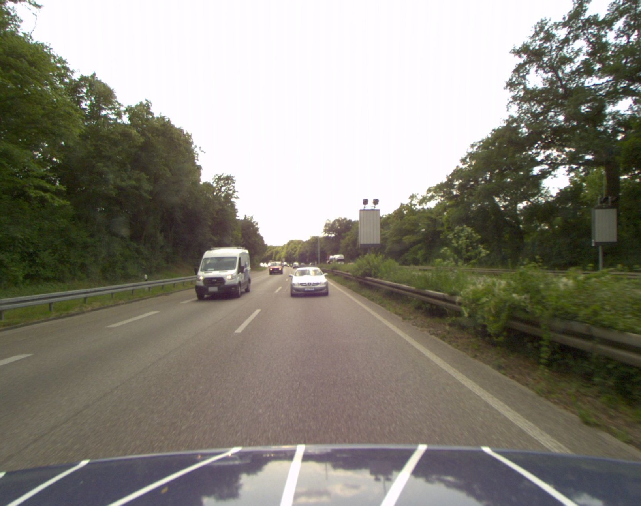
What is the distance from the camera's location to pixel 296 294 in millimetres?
16127

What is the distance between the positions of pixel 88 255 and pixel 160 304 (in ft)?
24.7

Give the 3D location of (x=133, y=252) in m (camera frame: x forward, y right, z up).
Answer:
(25.74, -13.85, 0.02)

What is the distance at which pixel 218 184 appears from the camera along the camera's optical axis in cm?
4825

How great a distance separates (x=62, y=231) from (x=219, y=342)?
56.0 ft

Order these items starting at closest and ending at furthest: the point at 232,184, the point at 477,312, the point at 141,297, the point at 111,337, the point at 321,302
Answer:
the point at 477,312, the point at 111,337, the point at 321,302, the point at 141,297, the point at 232,184

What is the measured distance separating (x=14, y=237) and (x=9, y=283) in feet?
6.37

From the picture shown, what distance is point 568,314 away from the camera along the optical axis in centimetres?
439

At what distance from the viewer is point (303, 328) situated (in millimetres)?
9017

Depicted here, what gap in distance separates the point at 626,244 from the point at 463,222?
23773mm

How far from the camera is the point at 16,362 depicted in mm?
6421

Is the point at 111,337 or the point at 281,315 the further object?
the point at 281,315

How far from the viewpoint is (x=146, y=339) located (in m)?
8.14

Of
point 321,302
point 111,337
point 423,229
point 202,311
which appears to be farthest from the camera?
point 423,229

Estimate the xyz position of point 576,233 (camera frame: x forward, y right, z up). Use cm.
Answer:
(2704, 1830, 133)

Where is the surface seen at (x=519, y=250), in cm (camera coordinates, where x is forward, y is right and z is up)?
(3557, 1893, 18)

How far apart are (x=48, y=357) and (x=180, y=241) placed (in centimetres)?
3359

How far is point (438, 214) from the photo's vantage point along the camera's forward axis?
198 feet

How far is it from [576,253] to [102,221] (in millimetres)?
32334

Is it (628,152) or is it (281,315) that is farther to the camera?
(628,152)

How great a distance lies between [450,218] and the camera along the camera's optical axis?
40.2m

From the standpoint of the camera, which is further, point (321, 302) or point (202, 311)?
point (321, 302)

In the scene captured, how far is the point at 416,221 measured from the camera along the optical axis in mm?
57944
